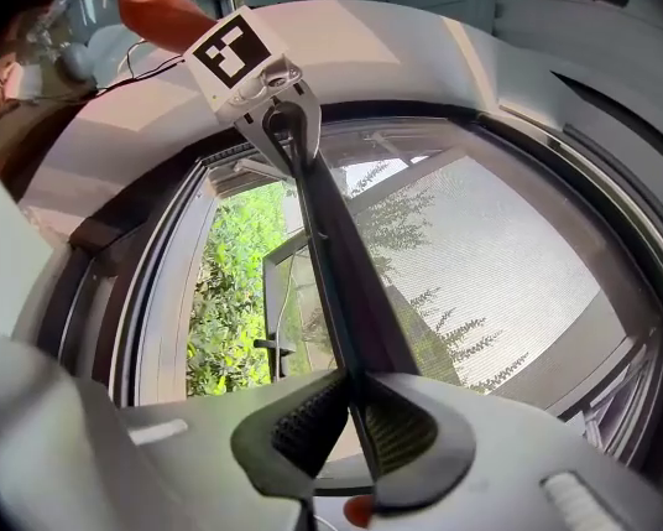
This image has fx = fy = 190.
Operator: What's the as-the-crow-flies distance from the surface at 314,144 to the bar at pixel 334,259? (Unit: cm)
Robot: around 17.9 centimeters
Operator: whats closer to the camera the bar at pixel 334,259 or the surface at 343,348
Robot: the surface at 343,348
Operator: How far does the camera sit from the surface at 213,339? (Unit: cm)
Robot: around 42.9 centimeters
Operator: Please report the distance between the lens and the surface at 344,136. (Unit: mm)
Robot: around 394 millimeters
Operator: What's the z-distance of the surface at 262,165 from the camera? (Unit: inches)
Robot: around 16.5 inches
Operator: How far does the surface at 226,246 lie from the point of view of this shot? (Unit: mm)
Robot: around 617 millimeters
